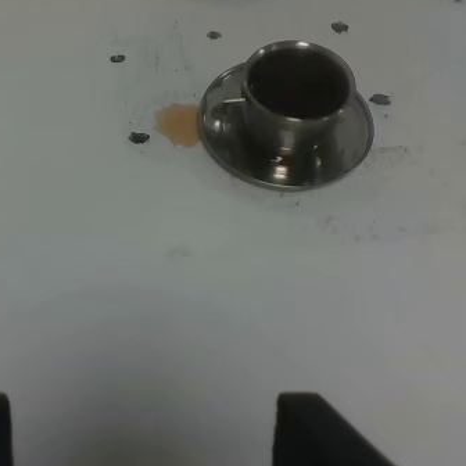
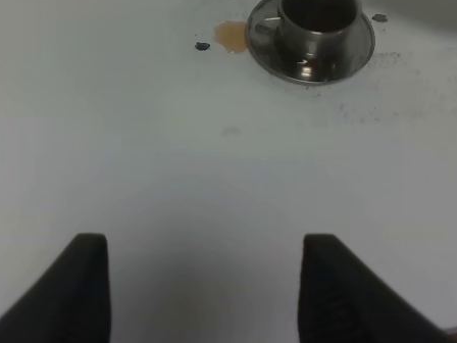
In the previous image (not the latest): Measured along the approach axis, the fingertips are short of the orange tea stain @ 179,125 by 341 mm.
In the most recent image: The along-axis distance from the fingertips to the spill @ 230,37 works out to 341 mm.
